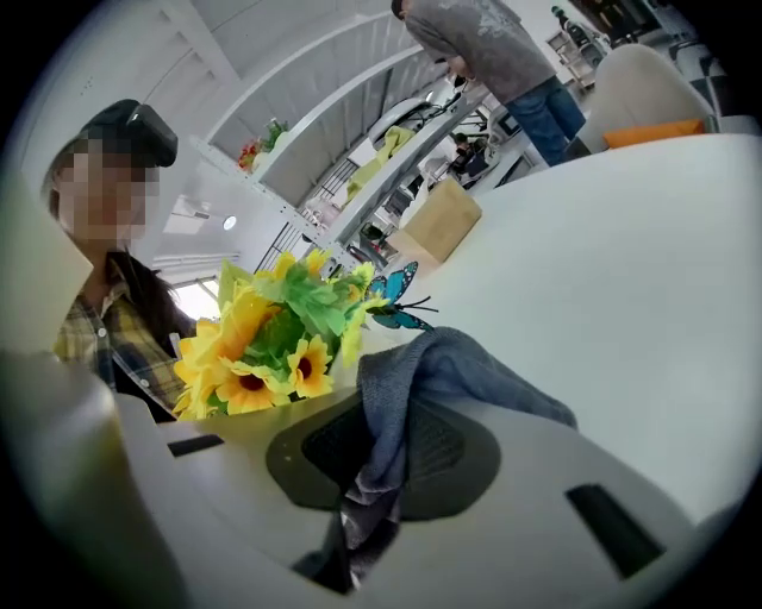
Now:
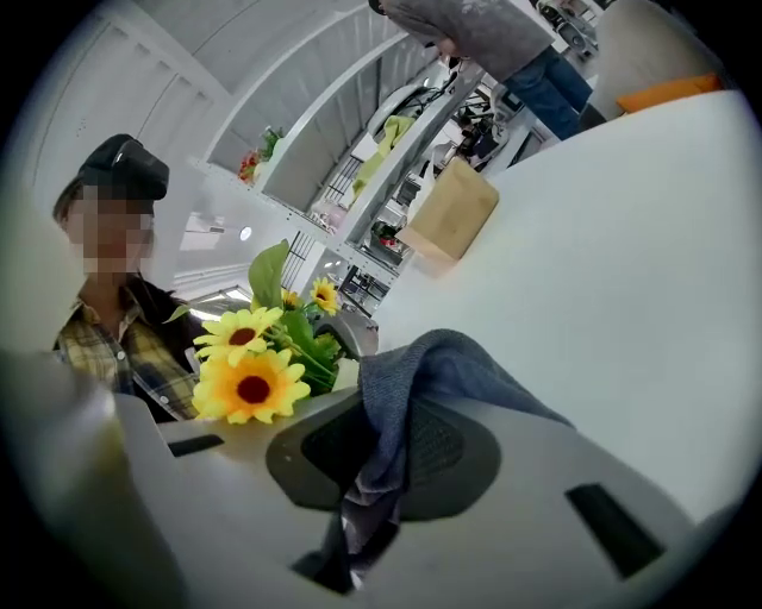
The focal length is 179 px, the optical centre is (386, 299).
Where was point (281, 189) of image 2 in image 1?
[277, 182]
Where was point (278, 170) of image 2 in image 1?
[277, 163]
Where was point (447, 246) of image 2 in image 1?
[434, 251]
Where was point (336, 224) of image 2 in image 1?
[328, 222]
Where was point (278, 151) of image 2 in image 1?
[280, 144]
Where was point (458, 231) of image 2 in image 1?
[445, 239]
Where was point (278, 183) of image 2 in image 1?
[274, 175]
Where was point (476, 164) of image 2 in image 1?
[466, 182]
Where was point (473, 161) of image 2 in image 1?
[463, 178]
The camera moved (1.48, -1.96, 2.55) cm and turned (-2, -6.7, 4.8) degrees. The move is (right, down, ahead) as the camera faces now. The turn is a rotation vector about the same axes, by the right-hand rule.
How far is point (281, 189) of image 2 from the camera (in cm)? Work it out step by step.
Same point in image 1: (277, 182)
Lens distortion: too large to triangulate
Depth: about 72.1 cm
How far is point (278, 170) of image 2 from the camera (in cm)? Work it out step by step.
Same point in image 1: (277, 163)
Lens distortion: too large to triangulate
Depth: about 59.7 cm
